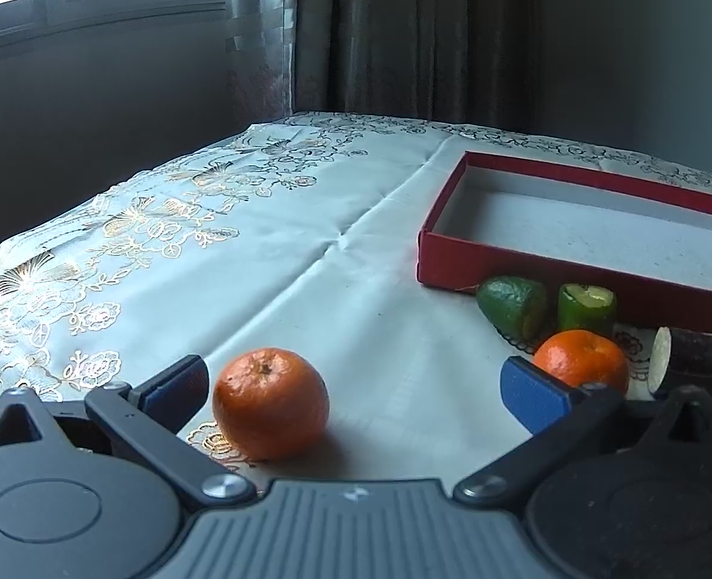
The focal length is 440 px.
**Question:** Pixel (92, 268) is how far from the camera in mm? A rough figure will do. Just the number.
**Answer:** 278

**Question:** So how much further back is pixel (622, 167) than pixel (560, 178), then in mm? A rough figure will do. Just the number.
**Answer:** 106

**Question:** Along the optical axis, what's the offset from pixel (378, 304) to pixel (167, 46) in mm? A rough figure will do. Just the number.
**Answer:** 456

**Question:** Compute the norm of the vector from pixel (622, 167) to pixel (560, 178). Measure in mm. A rough figure will do. Just the number.
**Answer:** 190

**Question:** Which is further off, pixel (578, 307) or pixel (296, 337)?
**Answer:** pixel (296, 337)

**Question:** Please determine how far apart pixel (92, 268) and pixel (378, 304) are. Measure in mm. A rough figure will do. Just the number.
**Answer:** 204

